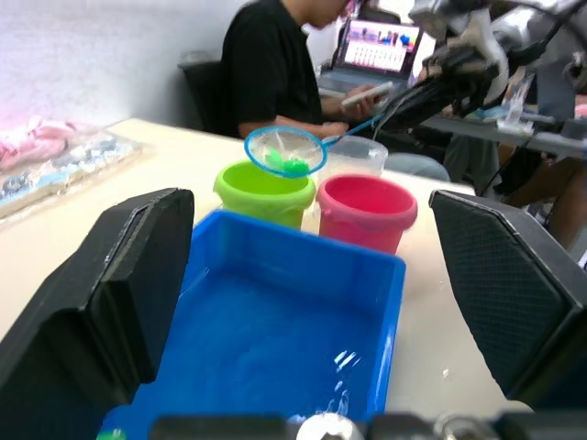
**At what distance from the camera does the surface at 186,104 appear?**
1003 mm

**which of the surface at 113,386 and the black shirt at 267,74 does the camera see from farther away**
the black shirt at 267,74

**Which has the lower depth value, the surface at 282,79 or the surface at 187,222?**
the surface at 187,222

